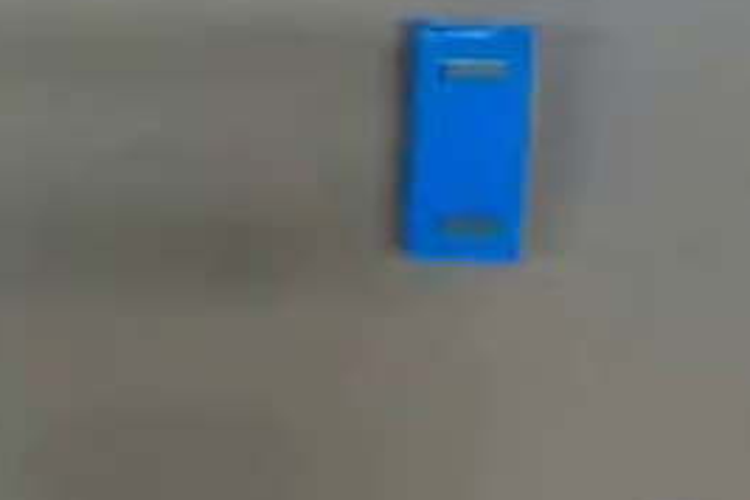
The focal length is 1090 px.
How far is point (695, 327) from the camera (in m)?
0.53
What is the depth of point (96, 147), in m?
0.53
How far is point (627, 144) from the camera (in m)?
0.51
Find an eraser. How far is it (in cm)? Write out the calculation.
Position in the image: (467, 141)
Edge pixels: (458, 262), (471, 21)
Size in pixels = sqrt((471 - 458)^2 + (262 - 21)^2) = 241 px
True size: about 10.9 cm
Depth = focal length * true size / size in pixels = 1090 * 10.9 / 241 = 49.3 cm
